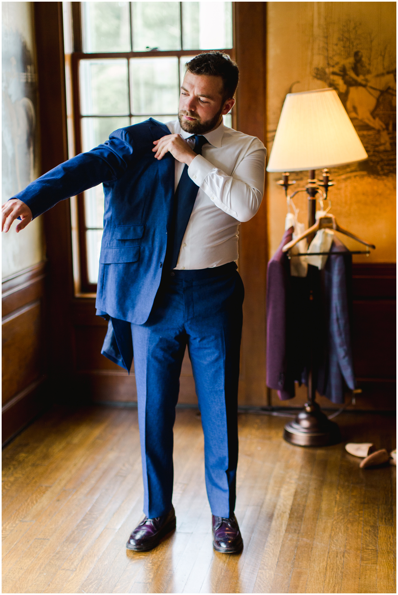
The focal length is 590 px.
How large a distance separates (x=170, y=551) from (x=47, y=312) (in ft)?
5.77

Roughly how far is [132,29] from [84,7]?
29 cm

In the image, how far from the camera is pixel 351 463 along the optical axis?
278cm

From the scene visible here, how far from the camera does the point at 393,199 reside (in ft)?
10.4

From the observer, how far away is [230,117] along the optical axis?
3.29 m

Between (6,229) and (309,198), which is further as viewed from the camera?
(309,198)

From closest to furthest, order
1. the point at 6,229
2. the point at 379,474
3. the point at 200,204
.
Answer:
the point at 6,229 → the point at 200,204 → the point at 379,474

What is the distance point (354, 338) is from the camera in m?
3.32

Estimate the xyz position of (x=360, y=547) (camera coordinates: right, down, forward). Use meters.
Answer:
(0.59, 0.91, 2.14)

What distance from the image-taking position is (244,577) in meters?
1.99

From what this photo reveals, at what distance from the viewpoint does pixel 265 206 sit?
323 centimetres

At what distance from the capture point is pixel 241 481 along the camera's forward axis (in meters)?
2.64

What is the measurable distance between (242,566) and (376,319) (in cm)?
170

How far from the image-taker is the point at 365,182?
10.4 feet

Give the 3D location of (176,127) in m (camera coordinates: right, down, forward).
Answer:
(-0.08, -0.60, 2.08)

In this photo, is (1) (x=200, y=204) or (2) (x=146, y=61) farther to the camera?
(2) (x=146, y=61)

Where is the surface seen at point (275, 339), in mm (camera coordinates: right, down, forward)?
(382, 208, 2936)

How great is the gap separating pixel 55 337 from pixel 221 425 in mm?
1675

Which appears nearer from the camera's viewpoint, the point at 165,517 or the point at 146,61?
the point at 165,517

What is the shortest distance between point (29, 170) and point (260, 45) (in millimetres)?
1390

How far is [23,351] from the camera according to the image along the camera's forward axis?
3.19 metres

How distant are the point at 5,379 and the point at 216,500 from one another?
134cm

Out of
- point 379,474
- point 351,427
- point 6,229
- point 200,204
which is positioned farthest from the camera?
point 351,427
